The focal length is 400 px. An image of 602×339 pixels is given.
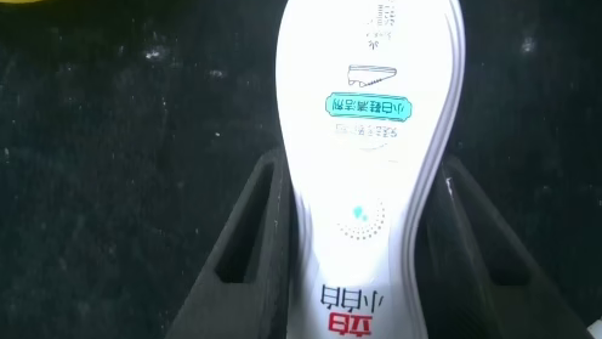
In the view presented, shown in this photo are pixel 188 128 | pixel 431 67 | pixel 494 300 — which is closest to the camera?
pixel 494 300

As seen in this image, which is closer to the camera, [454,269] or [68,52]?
[454,269]

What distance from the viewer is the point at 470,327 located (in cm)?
8.5

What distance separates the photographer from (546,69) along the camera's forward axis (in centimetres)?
11.5

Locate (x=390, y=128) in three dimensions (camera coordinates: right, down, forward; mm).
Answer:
(24, -11, 104)

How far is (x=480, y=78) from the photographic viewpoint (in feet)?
0.386

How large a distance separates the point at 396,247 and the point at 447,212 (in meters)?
0.017

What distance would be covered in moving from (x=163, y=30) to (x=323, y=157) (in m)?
0.069

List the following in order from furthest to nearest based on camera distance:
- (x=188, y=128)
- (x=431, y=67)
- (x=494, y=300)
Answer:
1. (x=188, y=128)
2. (x=431, y=67)
3. (x=494, y=300)

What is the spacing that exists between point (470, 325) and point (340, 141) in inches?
2.14

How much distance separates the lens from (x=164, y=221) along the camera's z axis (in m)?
0.132

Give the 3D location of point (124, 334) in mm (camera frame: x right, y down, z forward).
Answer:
(-59, 56, 135)

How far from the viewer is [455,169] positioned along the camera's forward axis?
0.112 meters

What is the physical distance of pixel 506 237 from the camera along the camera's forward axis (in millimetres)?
93

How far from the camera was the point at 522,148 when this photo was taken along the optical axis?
0.384ft

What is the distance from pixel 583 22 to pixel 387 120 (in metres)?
0.070

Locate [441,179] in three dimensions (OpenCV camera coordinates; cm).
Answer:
(4.1, 0.3, 11.2)

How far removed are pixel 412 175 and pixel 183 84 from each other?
0.077 metres

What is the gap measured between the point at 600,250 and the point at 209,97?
132mm

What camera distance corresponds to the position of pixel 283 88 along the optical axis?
0.360ft

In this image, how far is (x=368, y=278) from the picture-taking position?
0.104 meters

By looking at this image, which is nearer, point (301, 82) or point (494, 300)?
point (494, 300)

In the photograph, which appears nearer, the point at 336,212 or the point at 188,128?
the point at 336,212
